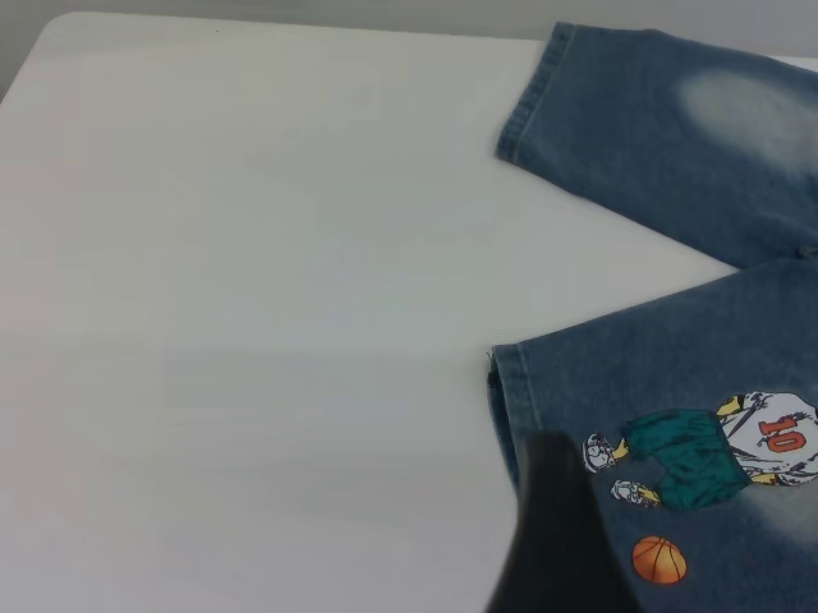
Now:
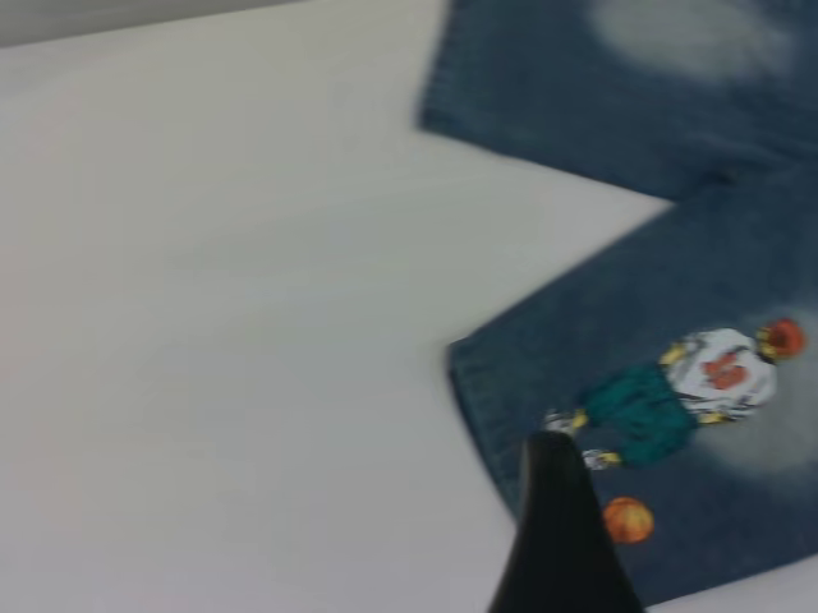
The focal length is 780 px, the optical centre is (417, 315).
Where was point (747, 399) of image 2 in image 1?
[803, 466]
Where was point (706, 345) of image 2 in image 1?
[766, 405]
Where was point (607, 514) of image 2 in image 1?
[638, 549]
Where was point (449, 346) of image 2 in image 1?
[493, 348]
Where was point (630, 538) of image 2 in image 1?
[661, 579]
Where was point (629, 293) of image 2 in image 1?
[689, 340]
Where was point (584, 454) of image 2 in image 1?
[619, 482]
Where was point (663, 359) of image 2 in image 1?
[719, 410]
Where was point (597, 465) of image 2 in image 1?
[632, 498]
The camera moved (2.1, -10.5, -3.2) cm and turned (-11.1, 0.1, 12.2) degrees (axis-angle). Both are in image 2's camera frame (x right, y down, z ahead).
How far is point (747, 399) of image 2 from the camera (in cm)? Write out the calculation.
In image 1: (803, 466)
Lens distortion: small
Corrected for the turn = (803, 466) rotated by (11.1, -0.1, -12.2) degrees = (805, 231)
Shift in y = 231 - 399 = -168 px
Pixels from centre = 231 - 315 = -84 px
Depth = (focal length * move down - pixels from centre * move ahead) / shift = (780 * (-10.5) - (-84) * (-3.2)) / (-168) = (-8190 - 268.8) / (-168) = -8458.8 / (-168) = 50.3 cm
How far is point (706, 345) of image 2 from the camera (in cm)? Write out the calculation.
In image 1: (766, 405)
Lens distortion: small
Corrected for the turn = (766, 405) rotated by (11.1, -0.1, -12.2) degrees = (761, 178)
Shift in y = 178 - 345 = -167 px
Pixels from centre = 178 - 315 = -137 px
Depth = (focal length * move down - pixels from centre * move ahead) / shift = (780 * (-10.5) - (-137) * (-3.2)) / (-167) = (-8190 - 438.4) / (-167) = -8628.4 / (-167) = 51.7 cm
